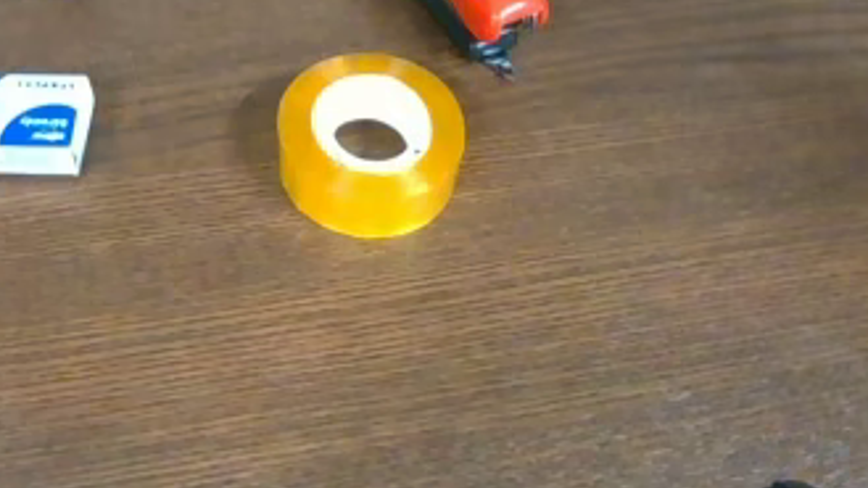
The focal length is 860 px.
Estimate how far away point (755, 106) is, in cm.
28.1
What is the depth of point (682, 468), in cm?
21.0
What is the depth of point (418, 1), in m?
0.303
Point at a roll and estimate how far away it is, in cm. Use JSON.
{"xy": [362, 196], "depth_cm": 23.5}
